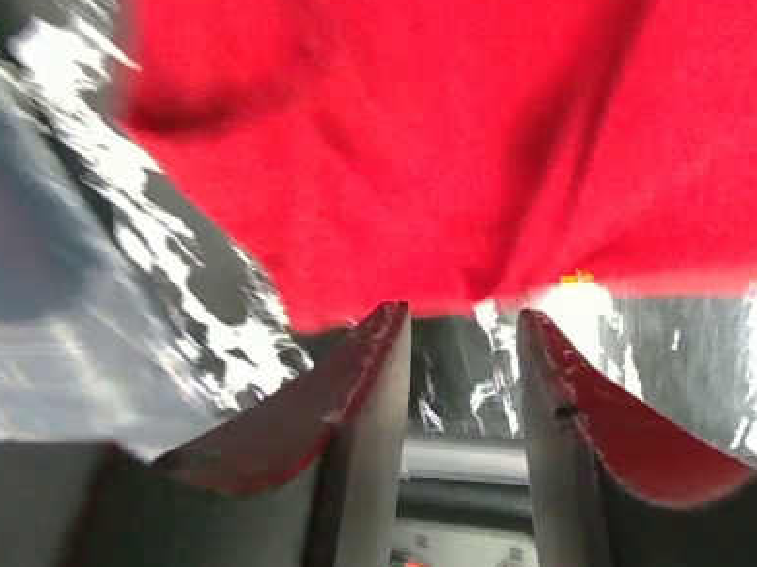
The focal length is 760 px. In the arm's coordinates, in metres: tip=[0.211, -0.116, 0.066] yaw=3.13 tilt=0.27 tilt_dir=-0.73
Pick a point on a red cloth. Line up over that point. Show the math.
Red cloth: at (625, 8)
Going straight down, the gripper lands at: (505, 184)
Error right in the image: about 0.023 m
Error up in the image: about 0.047 m
Image right, in the arm's axes = (cos(yaw), sin(yaw)) = (cos(3.13), sin(3.13)) = (-1.000, 0.012)
Image up, in the arm's axes = (-sin(yaw), cos(yaw)) = (-0.012, -1.000)
Move = error right * image right + error up * image up = 0.023 * (-1.000, 0.012) + 0.047 * (-0.012, -1.000) = (-0.024, -0.047) m
New position = tip + move = (0.211, -0.116) + (-0.024, -0.047) = (0.187, -0.163) m
Length of the move = sqrt((-0.024)^2 + (-0.047)^2) = 0.053 m
Lined up before moving (within 0.02 m)? 0.053 >= 0.02, so no
